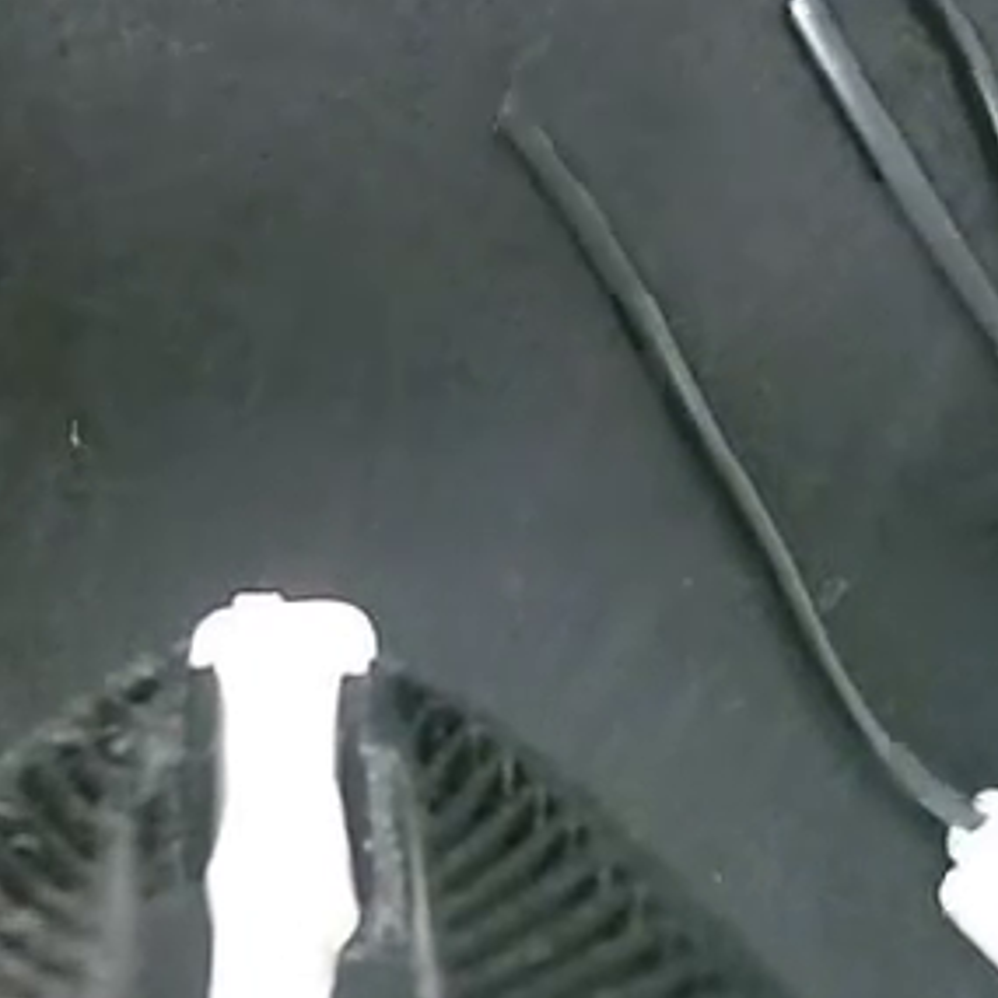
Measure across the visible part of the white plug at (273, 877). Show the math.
Physical size: about 1.2 cm
Edges: (204, 877), (355, 877)
Size in pixels = 355 - 204 = 151 px
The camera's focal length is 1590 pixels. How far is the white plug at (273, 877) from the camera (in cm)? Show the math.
Distance from the camera = focal length * physical size / size in pixels = 1590 * 1.2 / 151 = 12.6 cm
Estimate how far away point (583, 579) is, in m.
0.234
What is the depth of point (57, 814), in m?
0.111
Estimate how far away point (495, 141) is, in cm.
21.9
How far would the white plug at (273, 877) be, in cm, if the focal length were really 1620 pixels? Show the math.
Distance from the camera = focal length * physical size / size in pixels = 1620 * 1.2 / 151 = 12.9 cm
